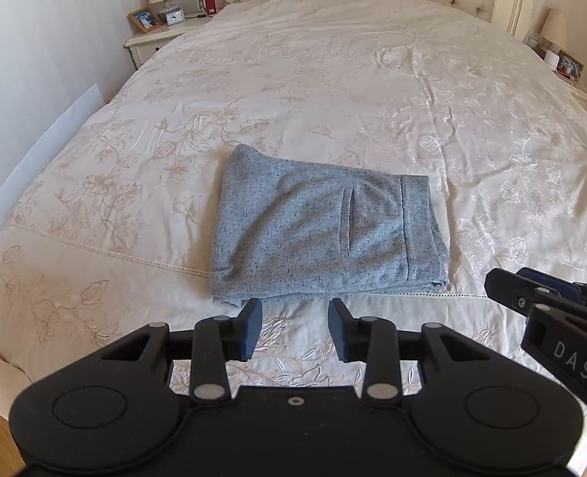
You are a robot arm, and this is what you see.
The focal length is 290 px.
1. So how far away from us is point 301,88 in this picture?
Close to 61 centimeters.
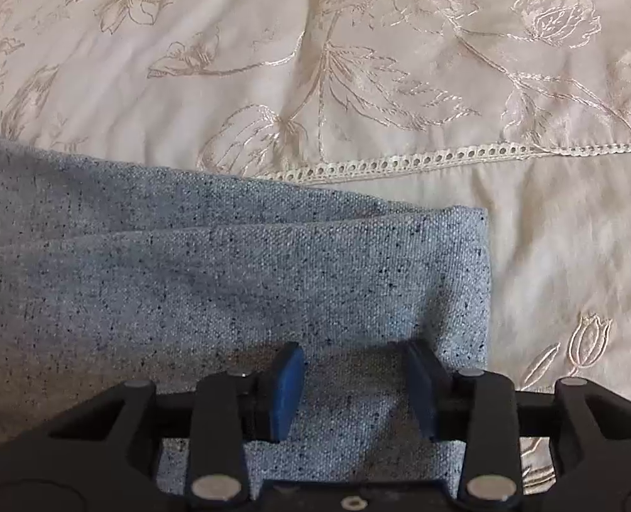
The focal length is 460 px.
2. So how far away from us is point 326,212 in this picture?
Close to 16 centimeters.
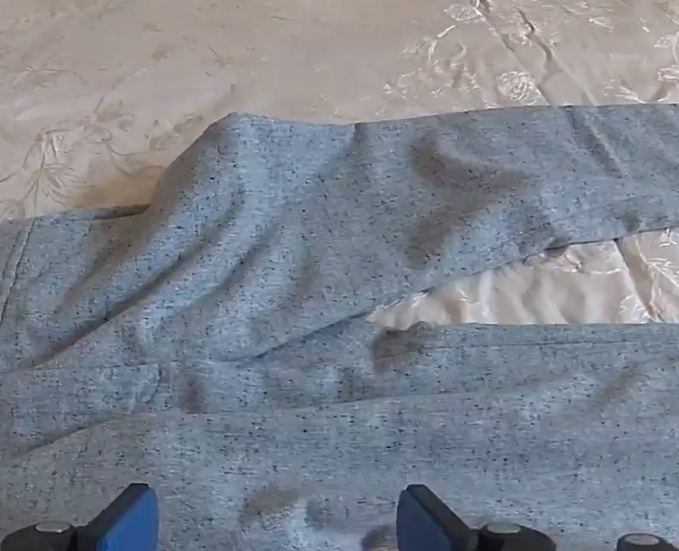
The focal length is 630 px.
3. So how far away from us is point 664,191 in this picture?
Close to 53 centimeters.
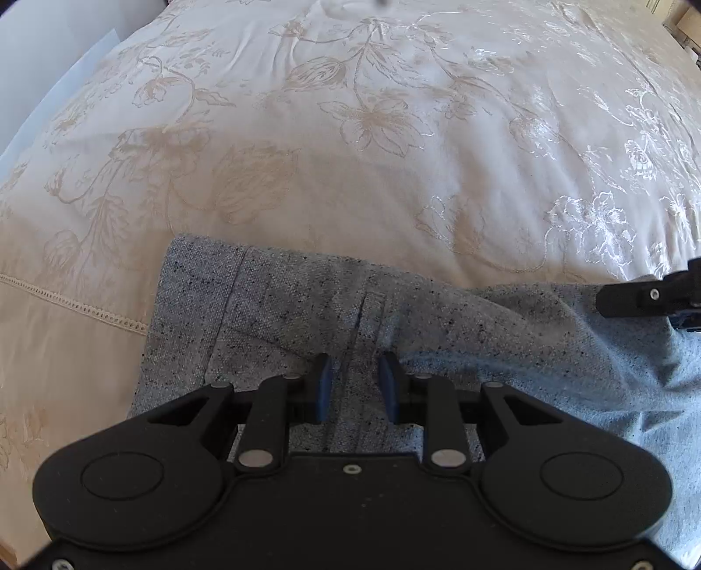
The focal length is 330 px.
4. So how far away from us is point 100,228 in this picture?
Close to 18 centimeters.
